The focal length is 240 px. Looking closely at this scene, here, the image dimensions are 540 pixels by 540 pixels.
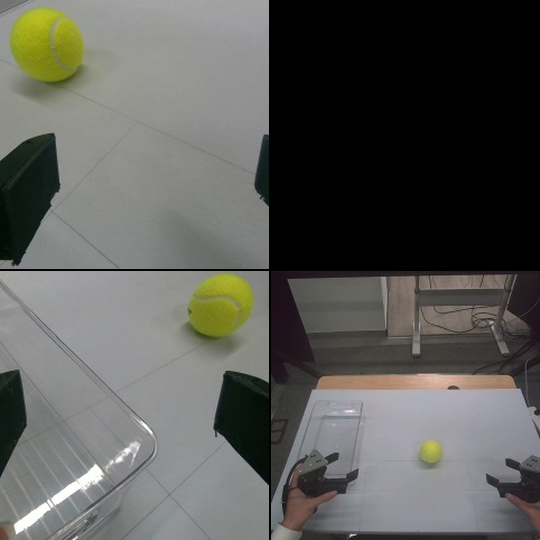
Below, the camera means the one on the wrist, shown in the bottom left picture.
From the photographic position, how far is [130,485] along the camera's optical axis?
158mm

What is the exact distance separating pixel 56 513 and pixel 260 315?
37.1cm

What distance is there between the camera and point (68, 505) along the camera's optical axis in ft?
0.477

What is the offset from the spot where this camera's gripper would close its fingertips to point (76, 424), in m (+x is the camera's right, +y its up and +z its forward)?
(-0.037, -0.019, 0.077)

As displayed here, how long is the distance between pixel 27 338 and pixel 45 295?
0.095 metres

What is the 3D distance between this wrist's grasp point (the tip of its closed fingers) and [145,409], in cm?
10.4

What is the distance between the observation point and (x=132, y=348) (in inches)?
10.21

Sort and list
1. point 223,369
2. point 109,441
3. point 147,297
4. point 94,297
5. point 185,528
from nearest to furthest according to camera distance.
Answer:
point 185,528, point 109,441, point 223,369, point 94,297, point 147,297

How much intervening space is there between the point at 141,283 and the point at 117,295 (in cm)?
5.6

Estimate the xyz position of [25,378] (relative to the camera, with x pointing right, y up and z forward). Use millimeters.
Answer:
(-95, 23, 202)

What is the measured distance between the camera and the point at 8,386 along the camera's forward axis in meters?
0.082

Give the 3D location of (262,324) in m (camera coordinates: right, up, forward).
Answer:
(0.171, 0.110, 0.349)

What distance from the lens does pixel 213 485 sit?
0.180 metres

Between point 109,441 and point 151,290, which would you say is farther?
point 151,290

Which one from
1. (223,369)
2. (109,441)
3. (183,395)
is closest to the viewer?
(109,441)

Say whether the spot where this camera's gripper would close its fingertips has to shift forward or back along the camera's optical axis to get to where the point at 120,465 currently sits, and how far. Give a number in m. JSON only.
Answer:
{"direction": "forward", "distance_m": 0.064}

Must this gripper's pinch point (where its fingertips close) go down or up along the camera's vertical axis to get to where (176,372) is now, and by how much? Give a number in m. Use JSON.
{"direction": "up", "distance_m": 0.028}

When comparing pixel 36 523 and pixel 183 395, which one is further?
pixel 183 395

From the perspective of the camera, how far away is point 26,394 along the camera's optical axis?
192 mm

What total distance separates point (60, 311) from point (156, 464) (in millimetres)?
210

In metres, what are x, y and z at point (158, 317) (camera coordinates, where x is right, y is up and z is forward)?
(0.029, 0.110, 0.309)

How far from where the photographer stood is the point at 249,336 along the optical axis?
32.1cm

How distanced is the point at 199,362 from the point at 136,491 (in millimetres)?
161

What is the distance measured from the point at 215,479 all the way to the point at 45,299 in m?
0.273

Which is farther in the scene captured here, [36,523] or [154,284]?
[154,284]

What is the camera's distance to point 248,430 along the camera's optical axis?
0.293 ft

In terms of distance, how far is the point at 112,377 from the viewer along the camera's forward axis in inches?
8.87
